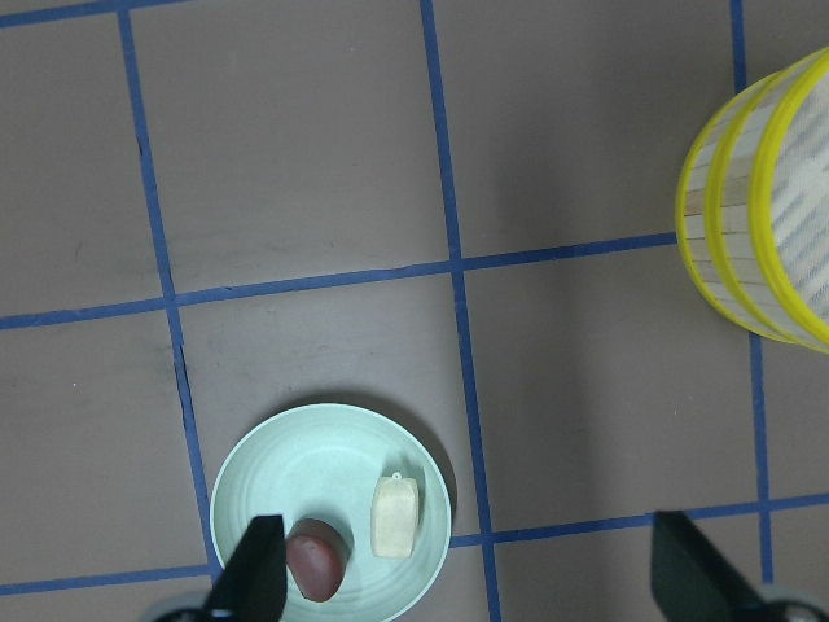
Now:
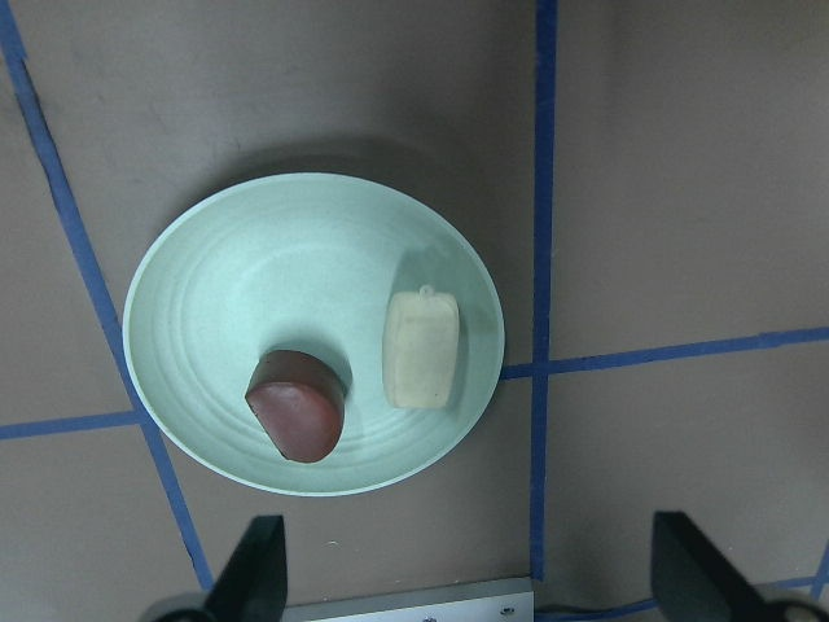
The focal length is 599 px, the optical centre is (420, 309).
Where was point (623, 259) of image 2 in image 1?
[532, 457]
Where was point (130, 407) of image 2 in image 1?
[206, 561]
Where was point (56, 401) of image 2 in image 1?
[159, 555]
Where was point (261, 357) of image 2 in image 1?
[294, 523]
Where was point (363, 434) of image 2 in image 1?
[361, 588]
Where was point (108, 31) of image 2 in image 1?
[227, 331]
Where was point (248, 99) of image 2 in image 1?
[297, 363]
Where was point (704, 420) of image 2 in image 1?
[621, 586]
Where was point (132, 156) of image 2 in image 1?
[230, 395]
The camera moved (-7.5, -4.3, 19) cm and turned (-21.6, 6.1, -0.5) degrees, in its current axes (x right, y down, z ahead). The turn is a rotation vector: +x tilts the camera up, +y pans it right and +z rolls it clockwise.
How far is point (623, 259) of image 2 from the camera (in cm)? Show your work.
Same point in image 1: (532, 457)
Lens distortion: small
Corrected for the turn = (532, 457) rotated by (21.6, -6.1, 0.5) degrees = (464, 228)
Disparity in x = 464 - 623 = -159 px
Pixels from centre = 464 - 420 = 44 px
Depth = (focal length × move right - pixels from centre × move ahead) / disparity = (599 × (-7.5) - 44 × 19) / (-159) = (-4492.5 - 836) / (-159) = -5328.5 / (-159) = 33.5 cm
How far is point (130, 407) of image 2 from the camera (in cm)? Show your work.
Same point in image 1: (206, 561)
Lens distortion: small
Corrected for the turn = (206, 561) rotated by (21.6, -6.1, 0.5) degrees = (150, 325)
Disparity in y = 325 - 407 = -82 px
Pixels from centre = 325 - 309 = 16 px
Depth = (focal length × move down - pixels from centre × move ahead) / disparity = (599 × (-4.3) - 16 × 19) / (-82) = (-2575.7 - 304) / (-82) = -2879.7 / (-82) = 35.1 cm
